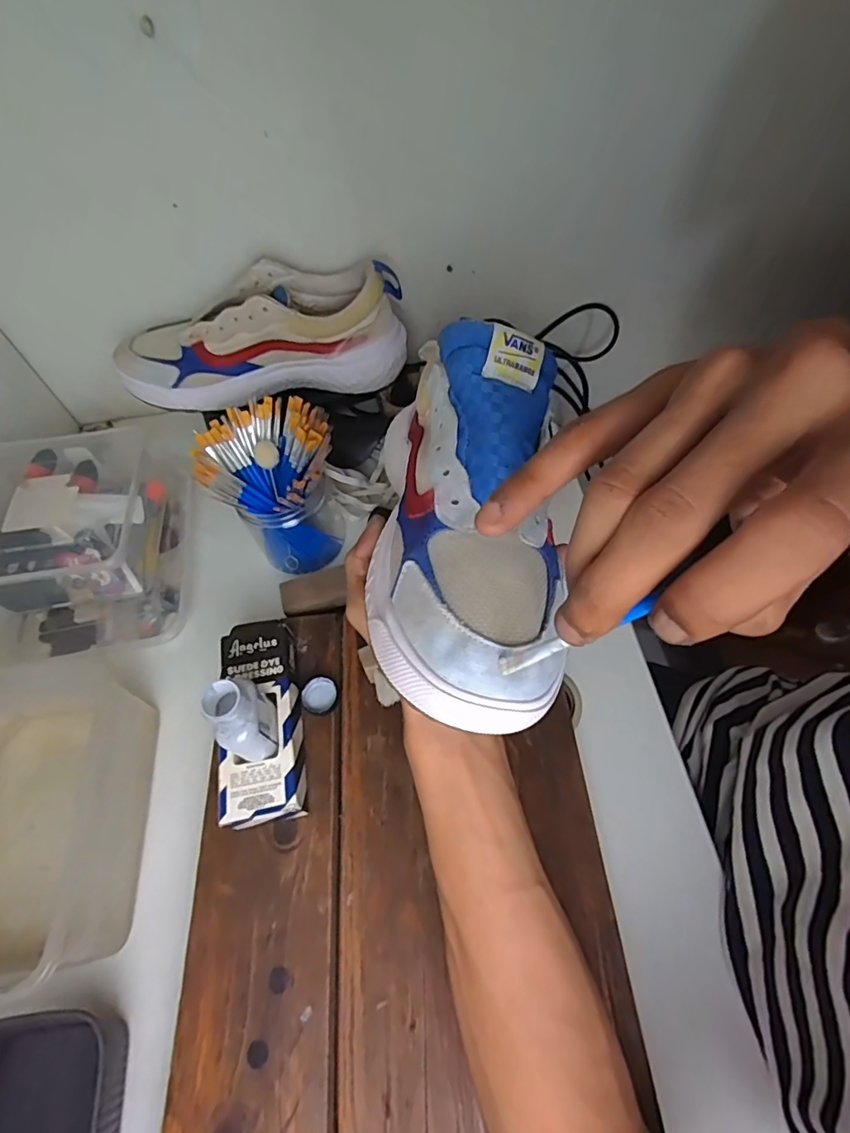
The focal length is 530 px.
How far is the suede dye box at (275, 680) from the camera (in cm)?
39.1
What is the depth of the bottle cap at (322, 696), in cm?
42.5
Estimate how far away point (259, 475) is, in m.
0.453
